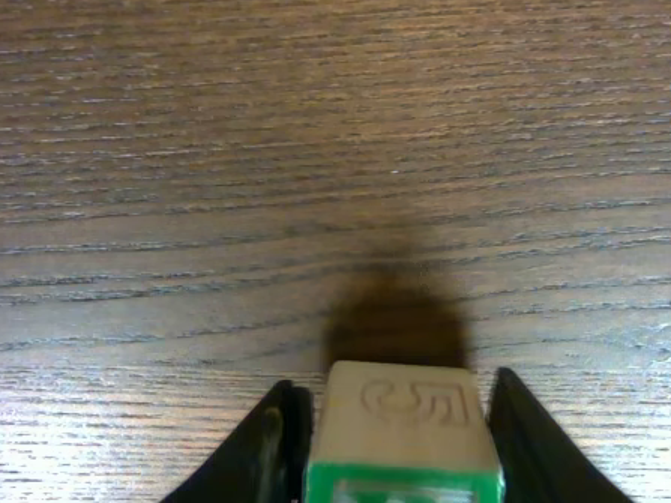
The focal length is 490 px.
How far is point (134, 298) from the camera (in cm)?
10.3
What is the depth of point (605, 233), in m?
0.10
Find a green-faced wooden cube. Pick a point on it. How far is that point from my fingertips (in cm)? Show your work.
Where the fingertips would meet: pixel (377, 406), depth ≈ 9.5 cm
Green-faced wooden cube: pixel (403, 451), depth ≈ 7.5 cm
Forward = object depth - fingertip depth = 7.5 - 9.5 = -2.0 cm
Right of the fingertips ≈ 0.4 cm
Down from the fingertips ≈ 0.0 cm
Straight-line distance = √(forward² + right² + down²) = √((-2.0)² + 0.4² + 0.0²) = 2.0 cm
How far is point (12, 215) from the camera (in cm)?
10.0
